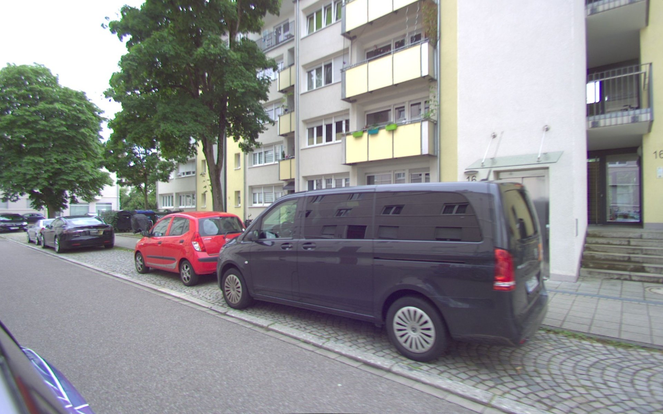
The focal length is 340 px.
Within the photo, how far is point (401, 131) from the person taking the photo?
12.8 m

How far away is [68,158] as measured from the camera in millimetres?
36206

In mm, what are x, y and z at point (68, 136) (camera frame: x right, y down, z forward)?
(-26780, -7040, 35755)

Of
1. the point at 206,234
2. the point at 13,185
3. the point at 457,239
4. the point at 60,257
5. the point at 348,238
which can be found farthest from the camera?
the point at 13,185

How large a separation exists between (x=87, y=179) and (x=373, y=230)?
137 feet

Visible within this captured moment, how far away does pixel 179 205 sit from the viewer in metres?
32.4

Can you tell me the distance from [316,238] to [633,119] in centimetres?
845

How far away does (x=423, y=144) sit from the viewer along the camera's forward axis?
12331 mm

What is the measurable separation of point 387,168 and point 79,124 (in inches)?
1450

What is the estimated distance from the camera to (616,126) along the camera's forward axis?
8.51 m

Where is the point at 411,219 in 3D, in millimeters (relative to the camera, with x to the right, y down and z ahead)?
(901, 146, 3658)

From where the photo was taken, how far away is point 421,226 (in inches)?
142

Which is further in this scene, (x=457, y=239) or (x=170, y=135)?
(x=170, y=135)

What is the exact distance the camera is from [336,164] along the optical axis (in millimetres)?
15907

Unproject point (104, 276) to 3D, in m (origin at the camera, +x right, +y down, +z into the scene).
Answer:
(-5.67, 1.74, 8.78)

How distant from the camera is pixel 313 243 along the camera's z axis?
15.1 feet

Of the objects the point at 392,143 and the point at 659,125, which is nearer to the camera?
the point at 659,125

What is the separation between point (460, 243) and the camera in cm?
326

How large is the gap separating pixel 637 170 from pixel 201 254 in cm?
1303

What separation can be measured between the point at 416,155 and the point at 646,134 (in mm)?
6494

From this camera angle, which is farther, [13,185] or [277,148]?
[13,185]

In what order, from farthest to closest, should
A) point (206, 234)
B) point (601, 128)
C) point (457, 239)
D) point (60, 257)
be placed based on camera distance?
point (60, 257) → point (601, 128) → point (206, 234) → point (457, 239)

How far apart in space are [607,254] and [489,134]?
646 cm
